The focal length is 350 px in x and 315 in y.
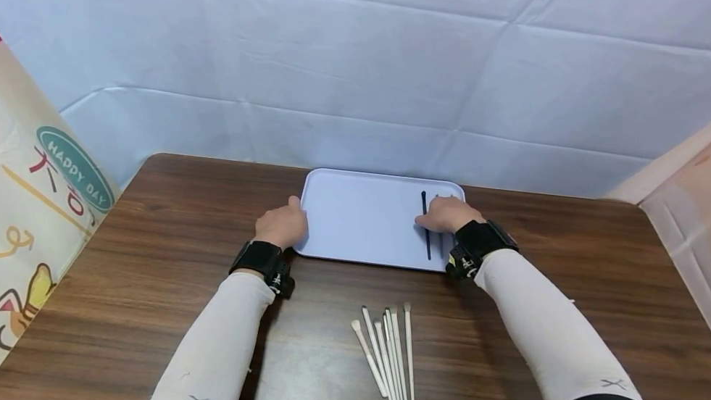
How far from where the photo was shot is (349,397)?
1.430ft

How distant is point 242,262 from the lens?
45.4cm

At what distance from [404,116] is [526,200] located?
1.045 feet

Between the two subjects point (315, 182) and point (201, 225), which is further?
point (315, 182)

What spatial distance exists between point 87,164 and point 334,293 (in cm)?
58.5

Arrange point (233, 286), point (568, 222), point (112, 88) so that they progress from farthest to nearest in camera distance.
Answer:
point (568, 222), point (112, 88), point (233, 286)

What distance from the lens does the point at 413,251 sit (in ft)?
1.958

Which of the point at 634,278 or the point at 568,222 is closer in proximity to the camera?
the point at 634,278

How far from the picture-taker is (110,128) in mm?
646

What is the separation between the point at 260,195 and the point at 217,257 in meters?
0.162

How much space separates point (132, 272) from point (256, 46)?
43.3 centimetres

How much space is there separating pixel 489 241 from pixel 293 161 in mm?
426

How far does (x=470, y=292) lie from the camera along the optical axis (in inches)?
21.94

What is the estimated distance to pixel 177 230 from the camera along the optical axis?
1.970 feet

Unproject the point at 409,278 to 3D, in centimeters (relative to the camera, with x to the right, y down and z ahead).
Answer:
(8.9, 14.6, 57.5)

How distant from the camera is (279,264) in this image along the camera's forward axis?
48.8cm

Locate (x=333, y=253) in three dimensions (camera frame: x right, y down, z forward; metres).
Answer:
(-0.037, 0.101, 0.585)

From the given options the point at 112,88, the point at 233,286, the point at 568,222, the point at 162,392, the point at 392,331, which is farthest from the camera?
the point at 568,222

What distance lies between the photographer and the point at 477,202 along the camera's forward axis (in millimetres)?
684

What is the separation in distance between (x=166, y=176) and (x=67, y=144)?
17.9 cm

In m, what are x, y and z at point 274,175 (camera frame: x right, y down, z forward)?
(-0.168, -0.057, 0.709)

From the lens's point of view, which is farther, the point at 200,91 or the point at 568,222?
the point at 568,222

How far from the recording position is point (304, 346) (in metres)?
0.478
